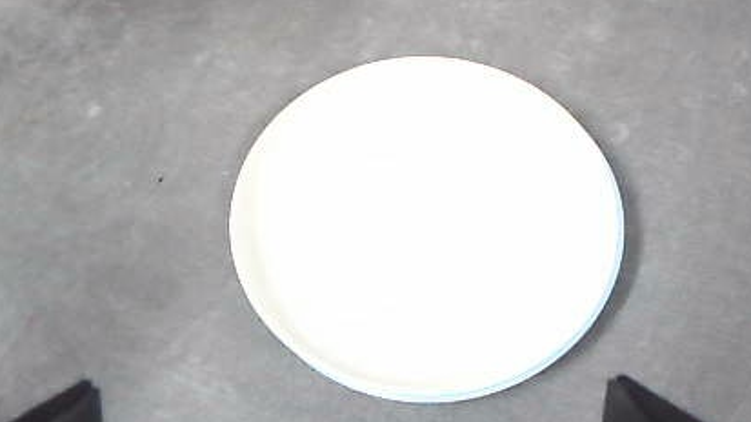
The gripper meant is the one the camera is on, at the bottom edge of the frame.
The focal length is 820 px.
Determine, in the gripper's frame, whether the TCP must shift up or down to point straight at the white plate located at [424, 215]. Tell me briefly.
Move down.
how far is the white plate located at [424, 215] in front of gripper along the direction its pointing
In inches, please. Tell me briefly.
That'd be 12.7 inches.
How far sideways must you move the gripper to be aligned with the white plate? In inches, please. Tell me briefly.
About 1.6 inches right.
